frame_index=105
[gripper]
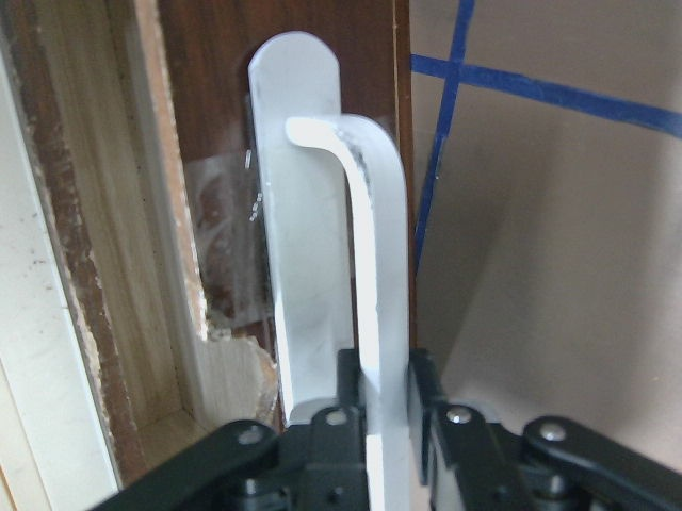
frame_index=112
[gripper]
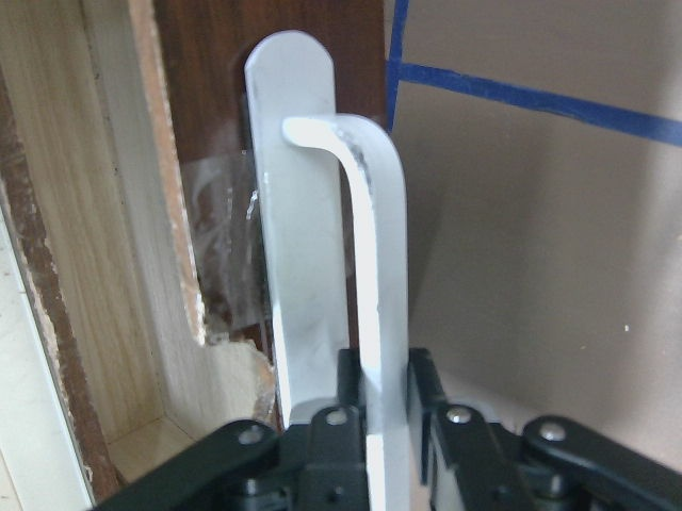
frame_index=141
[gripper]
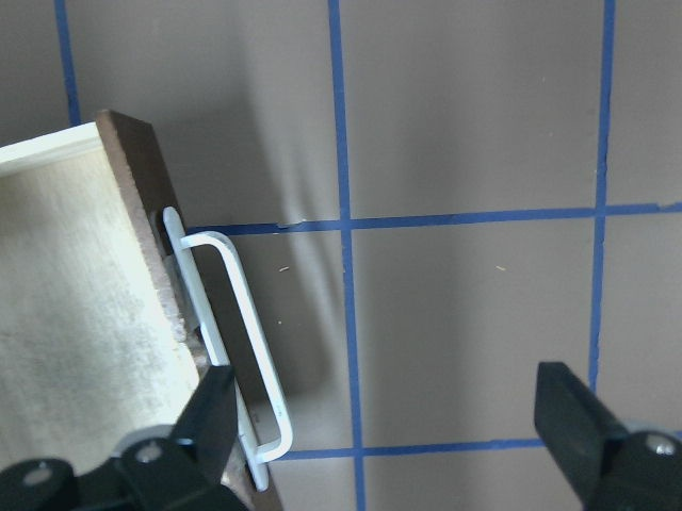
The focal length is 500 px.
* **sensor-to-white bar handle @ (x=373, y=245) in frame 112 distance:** 123 mm
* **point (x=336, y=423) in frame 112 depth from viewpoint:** 109 mm
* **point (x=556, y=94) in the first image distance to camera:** 239 mm
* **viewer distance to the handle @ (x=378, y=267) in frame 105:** 126 mm
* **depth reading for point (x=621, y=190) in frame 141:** 460 mm
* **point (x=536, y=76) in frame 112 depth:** 239 mm
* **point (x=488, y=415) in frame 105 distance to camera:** 117 mm
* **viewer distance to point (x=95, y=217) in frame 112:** 338 mm
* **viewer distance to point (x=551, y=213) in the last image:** 464 mm
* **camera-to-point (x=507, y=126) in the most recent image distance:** 448 mm
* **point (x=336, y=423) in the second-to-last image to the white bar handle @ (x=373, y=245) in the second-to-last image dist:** 43 mm
